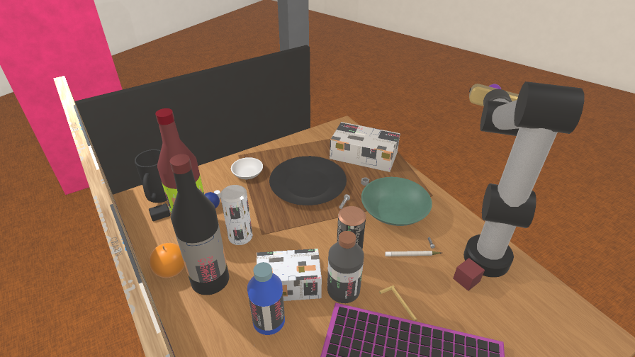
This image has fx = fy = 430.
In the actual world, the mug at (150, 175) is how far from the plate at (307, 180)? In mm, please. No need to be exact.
~375 millimeters.
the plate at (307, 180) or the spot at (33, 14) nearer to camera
The plate at (307, 180).
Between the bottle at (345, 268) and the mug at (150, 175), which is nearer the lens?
The bottle.
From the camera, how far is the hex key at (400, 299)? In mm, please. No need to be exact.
~814 millimeters.
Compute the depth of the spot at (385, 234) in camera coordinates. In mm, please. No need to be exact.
~953 millimeters.
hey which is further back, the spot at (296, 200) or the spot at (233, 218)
The spot at (296, 200).
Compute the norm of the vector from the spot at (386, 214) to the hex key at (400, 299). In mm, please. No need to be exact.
~234 millimeters.
